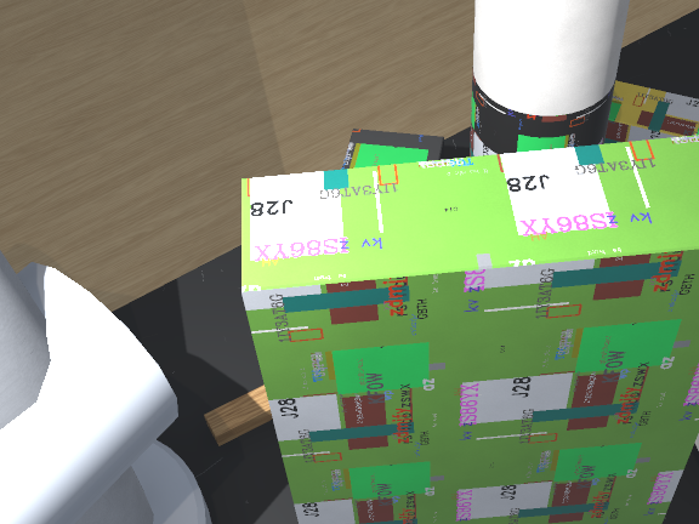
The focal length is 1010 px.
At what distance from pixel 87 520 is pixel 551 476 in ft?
0.771

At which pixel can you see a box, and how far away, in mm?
[499,337], 415 mm

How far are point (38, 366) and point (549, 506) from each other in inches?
10.90

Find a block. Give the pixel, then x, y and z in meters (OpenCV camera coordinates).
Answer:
(239,415), at (-0.071, 0.099, 0.653)

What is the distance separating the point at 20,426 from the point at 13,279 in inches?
2.52

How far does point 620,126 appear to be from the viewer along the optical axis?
76.6cm

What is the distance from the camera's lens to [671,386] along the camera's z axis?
0.454m

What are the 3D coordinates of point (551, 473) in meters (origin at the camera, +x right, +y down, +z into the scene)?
(0.102, 0.107, 0.514)

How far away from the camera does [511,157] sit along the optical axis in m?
0.414

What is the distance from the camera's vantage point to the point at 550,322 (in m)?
0.409

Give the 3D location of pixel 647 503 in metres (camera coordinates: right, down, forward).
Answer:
(0.161, 0.131, 0.549)

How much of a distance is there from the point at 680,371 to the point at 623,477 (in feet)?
0.325

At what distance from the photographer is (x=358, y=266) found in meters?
0.383

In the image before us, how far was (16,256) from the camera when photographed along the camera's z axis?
1.823 meters

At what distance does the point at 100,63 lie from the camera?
215.1 cm

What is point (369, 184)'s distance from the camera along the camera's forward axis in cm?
40.9
